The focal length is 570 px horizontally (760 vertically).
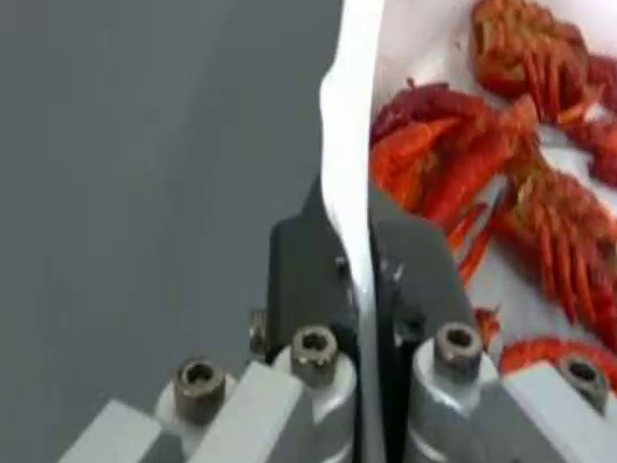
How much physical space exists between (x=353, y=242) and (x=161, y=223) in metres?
0.09

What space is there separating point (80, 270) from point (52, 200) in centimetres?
2.1

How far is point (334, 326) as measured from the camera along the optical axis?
103 millimetres

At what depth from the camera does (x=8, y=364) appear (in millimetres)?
163

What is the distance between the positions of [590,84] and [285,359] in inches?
6.82

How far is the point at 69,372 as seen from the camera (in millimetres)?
167

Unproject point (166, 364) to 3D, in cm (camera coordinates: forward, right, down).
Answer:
(17.5, -4.4, 3.1)

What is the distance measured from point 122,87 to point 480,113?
0.13 m

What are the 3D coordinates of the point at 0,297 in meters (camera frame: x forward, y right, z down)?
(0.168, -0.093, 0.015)

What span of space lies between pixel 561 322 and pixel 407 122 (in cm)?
7.4

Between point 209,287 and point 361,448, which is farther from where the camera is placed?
point 209,287

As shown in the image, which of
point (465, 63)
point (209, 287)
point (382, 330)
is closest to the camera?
point (382, 330)

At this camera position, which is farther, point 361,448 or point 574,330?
point 574,330

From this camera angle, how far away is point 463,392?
93 mm

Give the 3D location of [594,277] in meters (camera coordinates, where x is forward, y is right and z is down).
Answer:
(0.192, 0.096, 0.012)

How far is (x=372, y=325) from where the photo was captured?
11.2 cm

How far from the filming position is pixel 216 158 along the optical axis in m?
0.20

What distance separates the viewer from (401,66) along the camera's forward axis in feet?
0.68

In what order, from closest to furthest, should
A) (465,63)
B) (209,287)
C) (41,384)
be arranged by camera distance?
(41,384), (209,287), (465,63)

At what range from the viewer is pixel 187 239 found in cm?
18.8

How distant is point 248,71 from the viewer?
0.694 feet

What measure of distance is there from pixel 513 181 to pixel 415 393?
0.388 ft

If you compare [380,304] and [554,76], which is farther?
[554,76]
